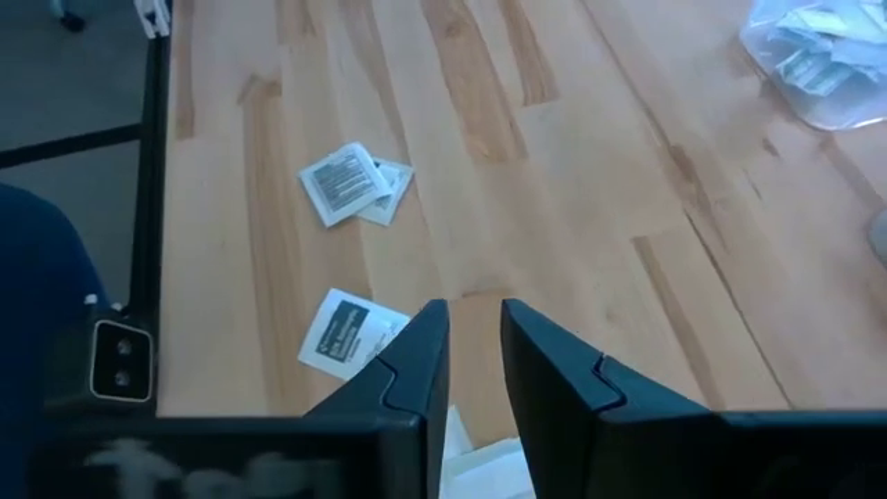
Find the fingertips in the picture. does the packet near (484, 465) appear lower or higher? lower
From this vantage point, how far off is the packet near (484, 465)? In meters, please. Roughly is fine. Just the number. 0.25
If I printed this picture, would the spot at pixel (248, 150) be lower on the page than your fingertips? no
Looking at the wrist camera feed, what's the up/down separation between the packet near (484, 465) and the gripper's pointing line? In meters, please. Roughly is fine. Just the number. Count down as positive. 0.14
